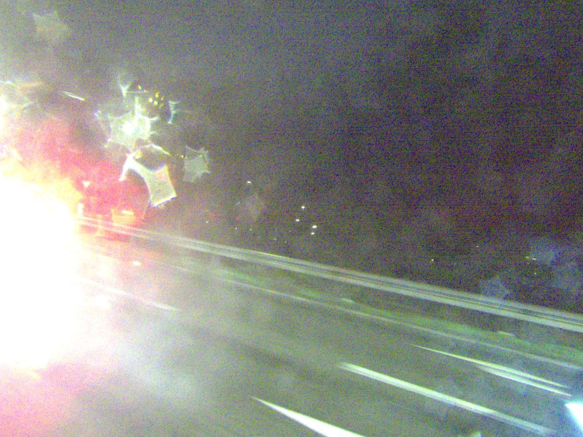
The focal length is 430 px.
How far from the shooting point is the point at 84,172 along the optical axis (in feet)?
117

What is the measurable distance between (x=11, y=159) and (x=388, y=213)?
10.3m

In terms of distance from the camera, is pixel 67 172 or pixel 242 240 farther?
pixel 67 172

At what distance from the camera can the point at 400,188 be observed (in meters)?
15.4

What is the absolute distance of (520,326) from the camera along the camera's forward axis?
861 centimetres

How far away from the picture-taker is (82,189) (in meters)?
35.8

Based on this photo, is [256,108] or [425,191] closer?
[256,108]

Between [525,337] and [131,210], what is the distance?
24.1 m

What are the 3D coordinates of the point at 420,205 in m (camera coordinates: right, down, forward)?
(4.26, -0.43, 13.92)

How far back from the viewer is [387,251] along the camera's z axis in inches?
556

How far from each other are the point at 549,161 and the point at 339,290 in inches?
493

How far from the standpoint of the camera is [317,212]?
1531cm

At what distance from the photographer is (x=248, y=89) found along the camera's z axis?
316cm

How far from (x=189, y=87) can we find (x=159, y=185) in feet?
96.7

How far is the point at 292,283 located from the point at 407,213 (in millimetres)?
5165

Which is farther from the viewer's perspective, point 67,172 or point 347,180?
point 67,172

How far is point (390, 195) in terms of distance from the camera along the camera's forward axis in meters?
13.5

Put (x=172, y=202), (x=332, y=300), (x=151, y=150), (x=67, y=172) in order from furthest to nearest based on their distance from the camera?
(x=67, y=172), (x=172, y=202), (x=151, y=150), (x=332, y=300)

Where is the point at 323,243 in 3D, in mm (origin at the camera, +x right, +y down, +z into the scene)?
(1103, 813, 14428)

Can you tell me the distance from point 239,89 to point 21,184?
18.3 feet

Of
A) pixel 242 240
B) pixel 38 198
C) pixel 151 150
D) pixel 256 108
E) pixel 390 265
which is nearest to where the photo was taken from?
pixel 256 108

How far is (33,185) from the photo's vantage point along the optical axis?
6.81 metres

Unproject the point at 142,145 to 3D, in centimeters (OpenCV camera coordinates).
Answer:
(-874, -413, 2593)
